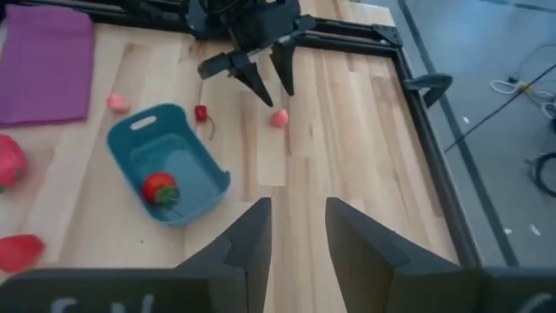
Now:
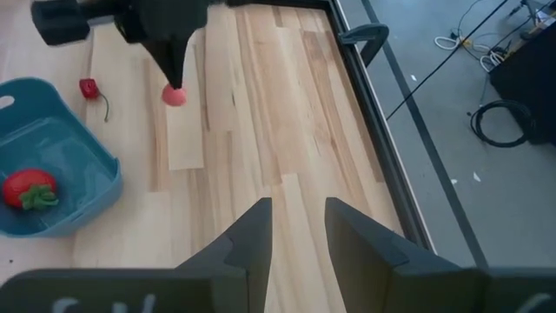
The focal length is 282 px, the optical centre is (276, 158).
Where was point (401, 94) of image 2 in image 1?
[452, 135]
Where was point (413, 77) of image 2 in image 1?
[466, 119]
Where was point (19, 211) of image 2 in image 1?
[152, 203]
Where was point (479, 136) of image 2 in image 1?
[538, 185]
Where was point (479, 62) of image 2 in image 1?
[541, 108]
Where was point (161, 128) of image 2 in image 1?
[253, 149]
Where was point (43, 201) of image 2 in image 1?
[171, 197]
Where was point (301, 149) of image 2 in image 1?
[368, 180]
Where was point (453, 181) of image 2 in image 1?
[507, 231]
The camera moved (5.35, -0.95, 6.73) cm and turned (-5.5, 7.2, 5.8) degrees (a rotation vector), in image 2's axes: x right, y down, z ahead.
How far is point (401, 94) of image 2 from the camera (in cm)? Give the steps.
In image 1: (452, 135)
Lens distortion: small
Corrected for the turn = (452, 135) rotated by (5.5, -7.2, -5.8) degrees = (404, 95)
Parallax in x = 404 - 401 = 3 px, too small to triangulate
Estimated depth ≈ 179.0 cm
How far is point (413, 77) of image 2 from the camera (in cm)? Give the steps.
In image 1: (466, 119)
Lens distortion: small
Corrected for the turn = (466, 119) rotated by (5.5, -7.2, -5.8) degrees = (416, 78)
Parallax in x = 416 - 413 = 3 px, too small to triangulate
Estimated depth ≈ 188.7 cm
